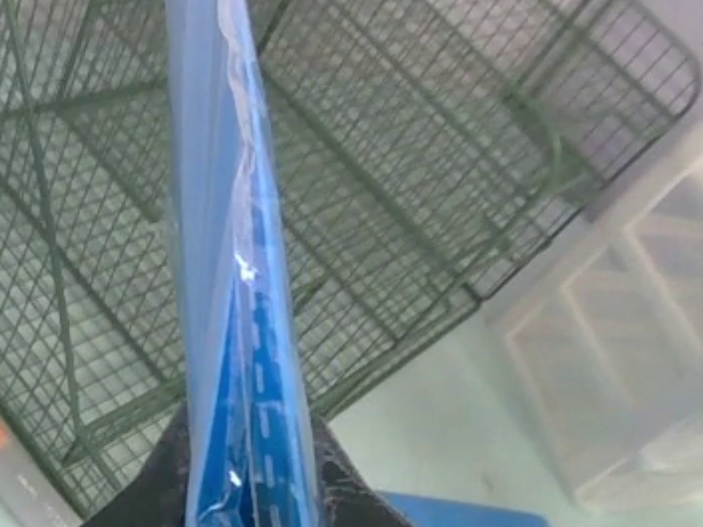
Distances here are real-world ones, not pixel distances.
Quick check: how far is the point at (467, 299) from the point at (279, 144)? Tell me briefly.
About 20.1 cm, straight-line.
Quick check: how far is the point at (341, 498) from the point at (642, 331)? Tell me briefly.
About 53.2 cm, straight-line.
Quick check: how far is the point at (234, 448) from the point at (359, 162)? Tell me briefly.
About 67.7 cm, straight-line.
Quick one: the point at (341, 498) nearer the lens than the point at (467, 299)? Yes or no?
yes
Is it the point at (642, 331) or the point at (279, 144) that's closer to the camera? Tell me briefly.
The point at (642, 331), by the look of it.
